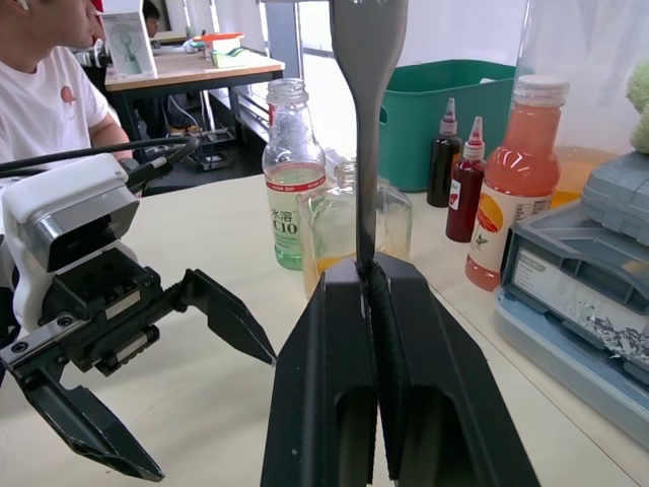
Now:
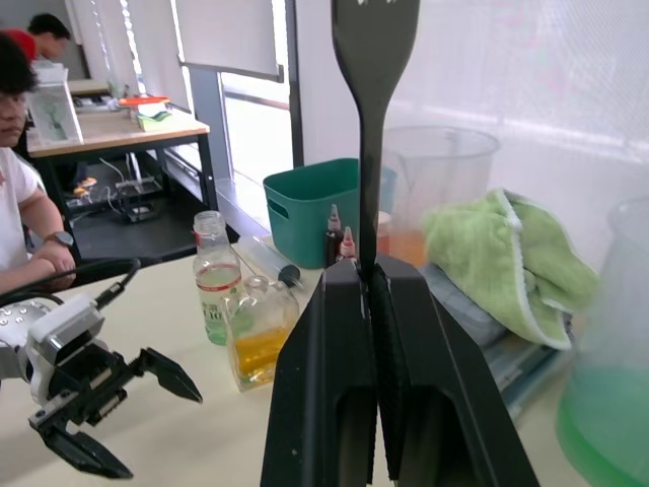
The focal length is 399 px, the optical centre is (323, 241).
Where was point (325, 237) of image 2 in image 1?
[433, 147]
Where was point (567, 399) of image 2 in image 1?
out of view
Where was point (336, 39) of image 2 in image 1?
moved
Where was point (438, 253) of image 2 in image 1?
out of view
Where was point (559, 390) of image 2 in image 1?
out of view
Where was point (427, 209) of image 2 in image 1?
[613, 85]
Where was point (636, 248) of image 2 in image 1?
out of view
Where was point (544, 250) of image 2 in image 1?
out of view
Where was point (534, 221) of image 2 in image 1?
out of view
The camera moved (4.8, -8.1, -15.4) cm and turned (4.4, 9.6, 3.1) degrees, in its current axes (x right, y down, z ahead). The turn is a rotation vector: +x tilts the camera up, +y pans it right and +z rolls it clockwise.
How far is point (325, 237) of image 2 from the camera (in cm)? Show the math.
Same point in image 1: (433, 147)
Lens distortion: small
Without the rotation = (433, 147) rotated by (-4.4, -9.6, -3.1) degrees = (358, 177)
Parallax in y = 177 - 237 = -60 px
Pixels from centre = 177 - 241 = -64 px
Depth = (focal length × move down - pixels from centre × move ahead) / parallax = (399 × (-8.1) - (-64) × (-15.4)) / (-60) = (-3231.9 - 985.6) / (-60) = -4217.5 / (-60) = 70.3 cm
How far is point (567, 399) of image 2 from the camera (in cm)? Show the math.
Same point in image 1: out of view, so can't triangulate
Depth by eye ≈ 40.8 cm
